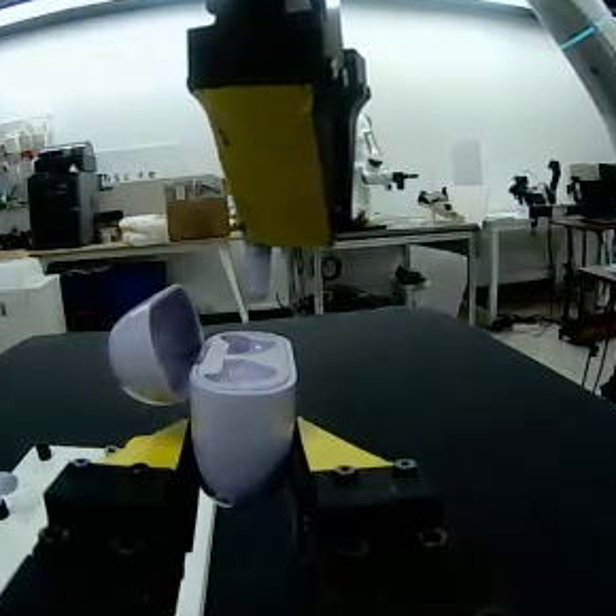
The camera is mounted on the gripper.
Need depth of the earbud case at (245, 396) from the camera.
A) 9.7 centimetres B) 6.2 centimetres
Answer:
A
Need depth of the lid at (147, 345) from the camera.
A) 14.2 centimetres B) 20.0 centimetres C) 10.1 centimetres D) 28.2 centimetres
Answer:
C
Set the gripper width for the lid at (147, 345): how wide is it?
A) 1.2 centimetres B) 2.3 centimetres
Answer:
B
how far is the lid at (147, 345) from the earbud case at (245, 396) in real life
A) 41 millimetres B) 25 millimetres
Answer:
B
